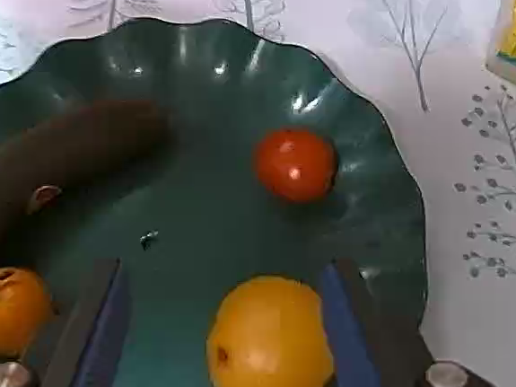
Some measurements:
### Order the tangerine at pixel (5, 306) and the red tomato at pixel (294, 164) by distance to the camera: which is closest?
tangerine

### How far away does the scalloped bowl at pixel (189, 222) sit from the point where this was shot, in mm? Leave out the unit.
252

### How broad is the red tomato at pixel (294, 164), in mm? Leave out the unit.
37

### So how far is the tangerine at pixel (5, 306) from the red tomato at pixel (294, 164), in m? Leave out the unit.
0.139

